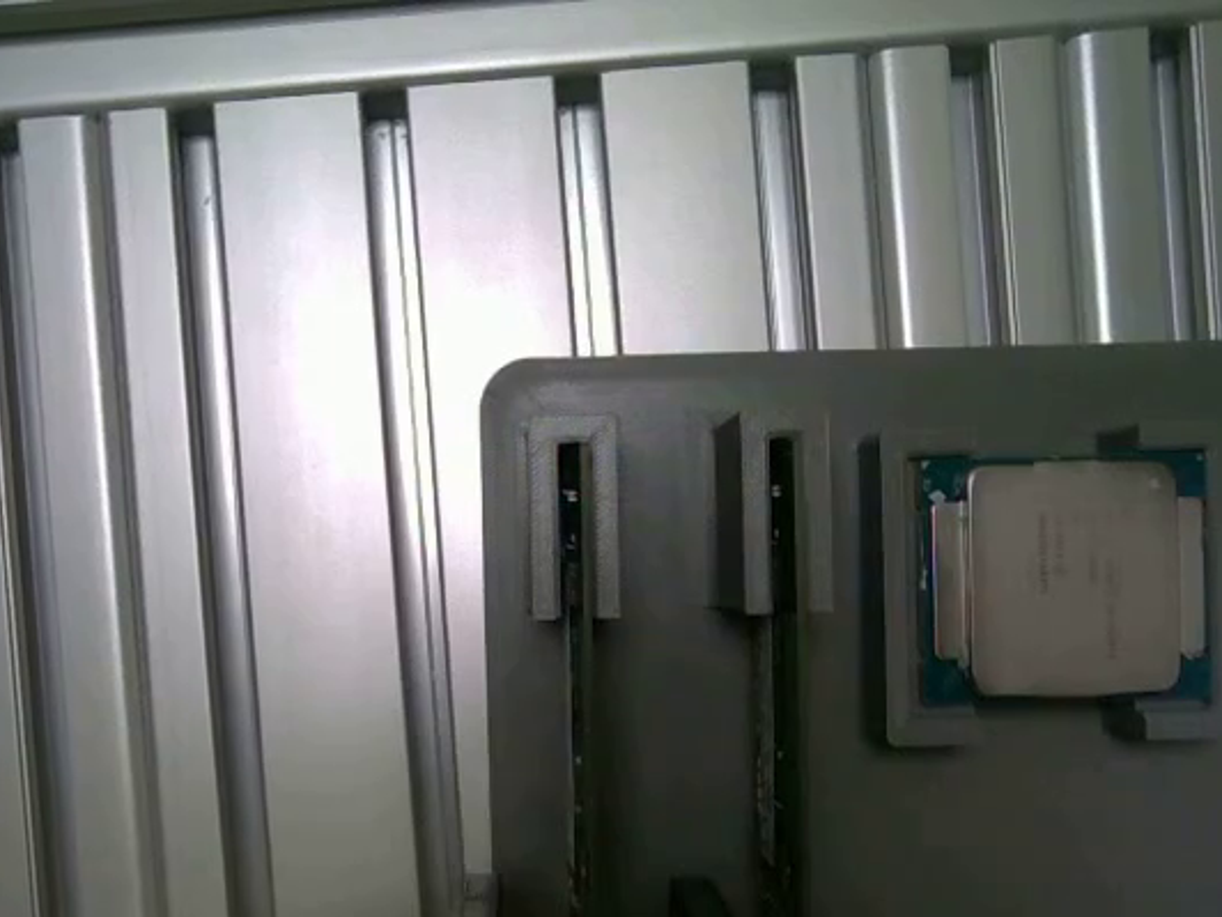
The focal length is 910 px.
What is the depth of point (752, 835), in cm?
17.4
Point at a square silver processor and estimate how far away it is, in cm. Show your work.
Position in the image: (1066, 587)
Edge pixels: (936, 583), (1200, 575)
Size in the image = √((1200 - 936)² + (583 - 575)²) = 264 px
Real size ≈ 4.8 cm
Distance = focal length × real size / size in the image = 910 × 4.8 / 264 = 16.5 cm
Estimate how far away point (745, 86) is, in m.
0.184
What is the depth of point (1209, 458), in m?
0.163
